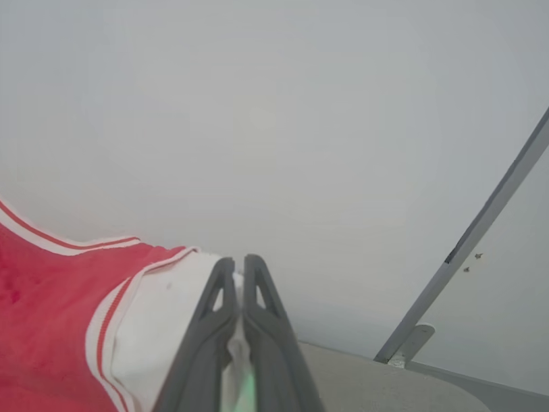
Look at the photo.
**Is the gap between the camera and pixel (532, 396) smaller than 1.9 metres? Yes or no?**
Yes.

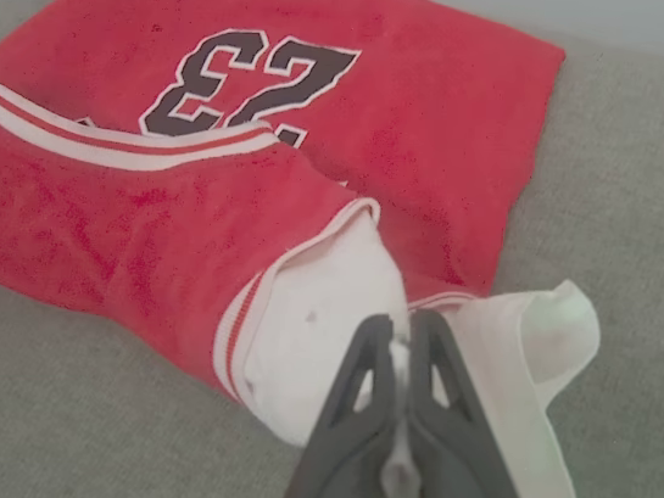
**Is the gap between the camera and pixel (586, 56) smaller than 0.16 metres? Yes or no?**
No.

